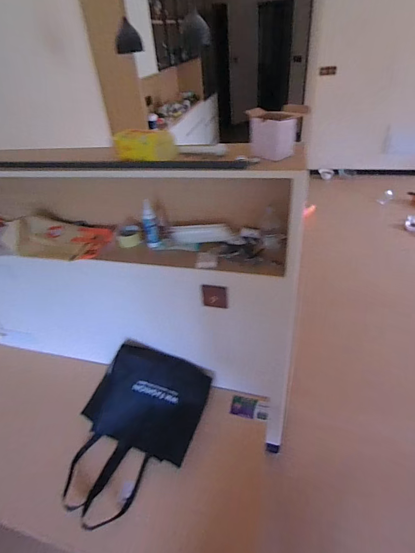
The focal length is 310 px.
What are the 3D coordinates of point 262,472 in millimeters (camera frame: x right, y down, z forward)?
(184, 660, 1137)

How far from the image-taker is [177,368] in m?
1.258

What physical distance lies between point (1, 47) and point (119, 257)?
987mm

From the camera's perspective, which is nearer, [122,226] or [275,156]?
[275,156]

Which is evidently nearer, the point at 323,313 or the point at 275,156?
the point at 275,156

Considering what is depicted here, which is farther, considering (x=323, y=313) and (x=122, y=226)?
(x=323, y=313)

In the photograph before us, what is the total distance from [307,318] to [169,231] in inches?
57.77

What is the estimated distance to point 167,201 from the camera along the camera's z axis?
109.5 cm

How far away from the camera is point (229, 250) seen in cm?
102.3

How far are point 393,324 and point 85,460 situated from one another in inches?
71.09

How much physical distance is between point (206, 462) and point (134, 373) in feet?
1.321

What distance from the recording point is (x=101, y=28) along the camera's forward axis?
1865 millimetres

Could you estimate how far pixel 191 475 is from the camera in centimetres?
112.2

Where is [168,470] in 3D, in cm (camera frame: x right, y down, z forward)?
(-13.4, 65.1, 111.8)

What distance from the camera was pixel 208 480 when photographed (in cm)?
112.1

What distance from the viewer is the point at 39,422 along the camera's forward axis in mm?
1362

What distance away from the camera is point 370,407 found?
1.892 metres

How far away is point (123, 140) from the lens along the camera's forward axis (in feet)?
2.677

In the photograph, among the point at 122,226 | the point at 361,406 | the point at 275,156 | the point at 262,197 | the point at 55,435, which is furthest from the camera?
the point at 361,406

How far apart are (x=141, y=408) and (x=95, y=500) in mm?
299

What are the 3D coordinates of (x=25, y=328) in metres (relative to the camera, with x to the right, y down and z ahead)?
(-0.864, 0.240, 1.474)

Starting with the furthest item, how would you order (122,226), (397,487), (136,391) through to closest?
1. (397,487)
2. (136,391)
3. (122,226)

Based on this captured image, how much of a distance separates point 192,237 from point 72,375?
89.6 cm
